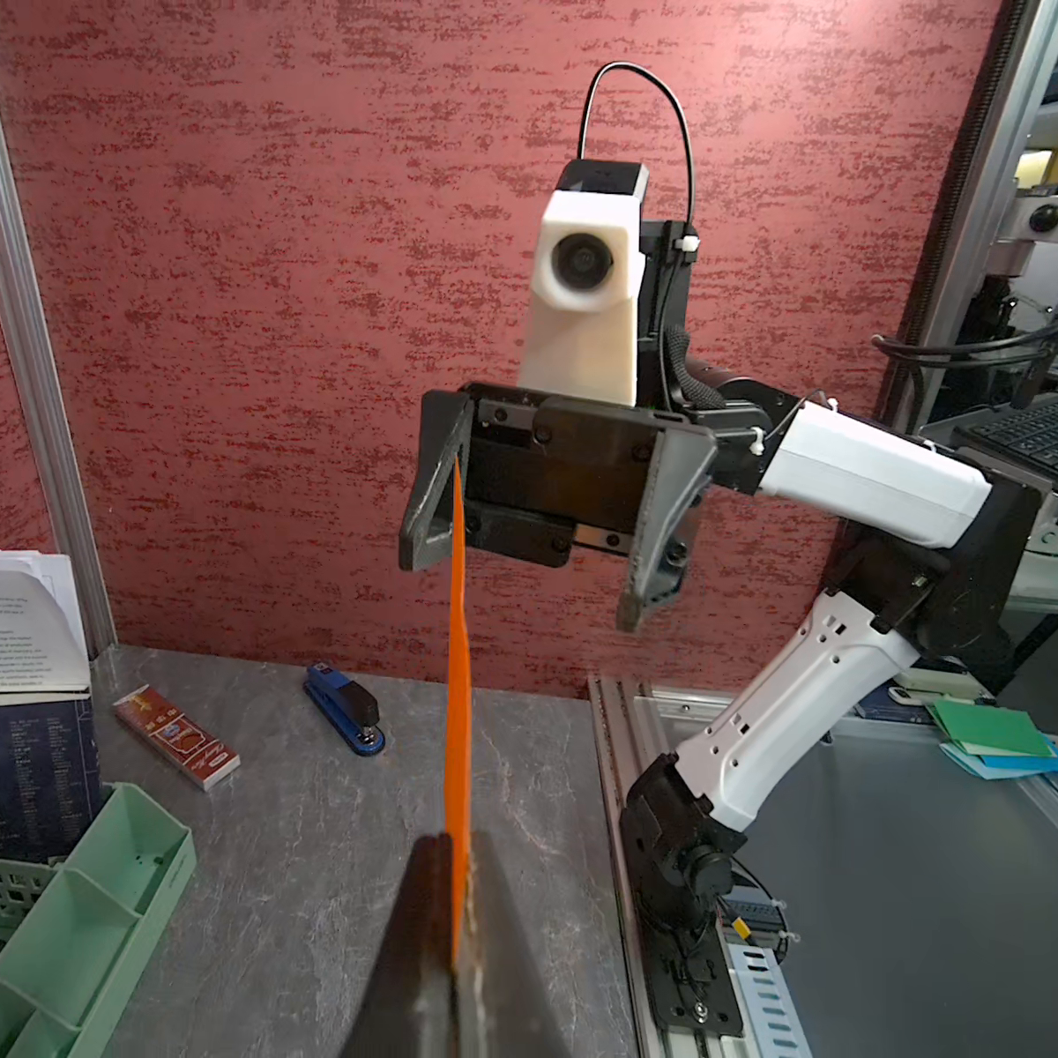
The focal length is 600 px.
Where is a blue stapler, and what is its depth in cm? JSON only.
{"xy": [339, 696], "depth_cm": 75.2}
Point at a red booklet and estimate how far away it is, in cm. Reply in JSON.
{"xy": [145, 711], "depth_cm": 75.5}
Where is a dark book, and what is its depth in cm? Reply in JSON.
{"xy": [10, 747], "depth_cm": 51.5}
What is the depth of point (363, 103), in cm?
61.2
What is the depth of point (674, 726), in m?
0.789
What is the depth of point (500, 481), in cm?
27.2
